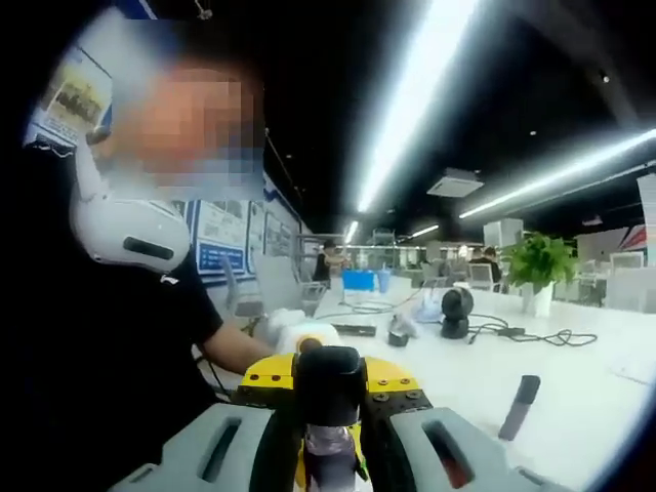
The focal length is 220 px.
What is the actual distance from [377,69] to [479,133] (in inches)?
63.70

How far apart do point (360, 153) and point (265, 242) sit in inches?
79.65

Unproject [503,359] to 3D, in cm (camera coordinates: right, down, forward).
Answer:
(34.9, 22.7, 31.6)

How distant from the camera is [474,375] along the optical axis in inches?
11.42

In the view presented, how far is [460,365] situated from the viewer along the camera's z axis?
1.120 ft

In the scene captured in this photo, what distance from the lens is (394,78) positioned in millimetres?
1530

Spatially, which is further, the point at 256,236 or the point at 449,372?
the point at 256,236

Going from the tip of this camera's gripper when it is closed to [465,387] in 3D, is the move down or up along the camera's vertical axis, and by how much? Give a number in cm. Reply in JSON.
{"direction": "down", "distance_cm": 16.8}

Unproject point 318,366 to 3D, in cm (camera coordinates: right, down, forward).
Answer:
(-0.9, 5.0, 8.6)

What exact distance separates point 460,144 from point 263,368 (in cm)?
330.0

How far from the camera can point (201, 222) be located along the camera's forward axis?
63.16 inches

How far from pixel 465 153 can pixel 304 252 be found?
4.211 m

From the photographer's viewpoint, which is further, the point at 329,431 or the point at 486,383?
the point at 486,383

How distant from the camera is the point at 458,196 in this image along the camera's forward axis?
386.4 cm

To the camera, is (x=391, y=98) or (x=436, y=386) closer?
(x=436, y=386)

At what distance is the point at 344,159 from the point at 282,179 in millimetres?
1284

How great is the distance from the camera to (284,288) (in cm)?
134.0

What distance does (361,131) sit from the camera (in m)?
2.480

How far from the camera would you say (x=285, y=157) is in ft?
10.448

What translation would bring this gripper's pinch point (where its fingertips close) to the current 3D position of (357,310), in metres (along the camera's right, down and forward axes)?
(0.068, 0.193, 0.774)

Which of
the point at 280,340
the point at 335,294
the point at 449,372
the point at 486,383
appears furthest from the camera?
the point at 335,294

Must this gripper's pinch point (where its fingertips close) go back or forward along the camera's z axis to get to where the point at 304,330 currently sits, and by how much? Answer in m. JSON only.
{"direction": "forward", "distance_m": 0.075}

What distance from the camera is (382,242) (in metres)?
5.465

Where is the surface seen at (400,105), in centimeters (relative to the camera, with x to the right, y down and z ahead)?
(63.7, -152.1, 180.2)

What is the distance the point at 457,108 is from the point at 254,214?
2938 mm

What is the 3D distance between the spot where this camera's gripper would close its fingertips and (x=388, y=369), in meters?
0.041

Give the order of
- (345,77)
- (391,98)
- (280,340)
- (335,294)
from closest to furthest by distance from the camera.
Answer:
(280,340)
(335,294)
(345,77)
(391,98)
